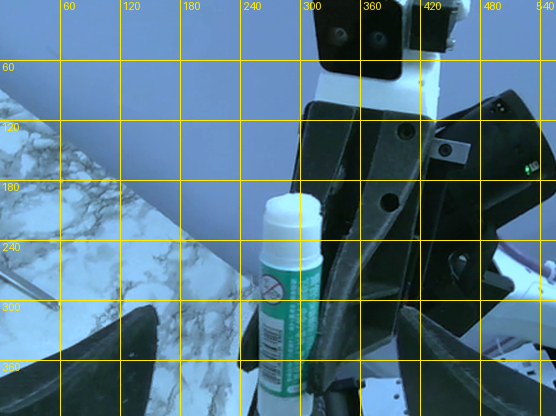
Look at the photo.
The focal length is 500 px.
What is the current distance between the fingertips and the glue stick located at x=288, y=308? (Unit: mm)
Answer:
I'd put it at 7 millimeters.
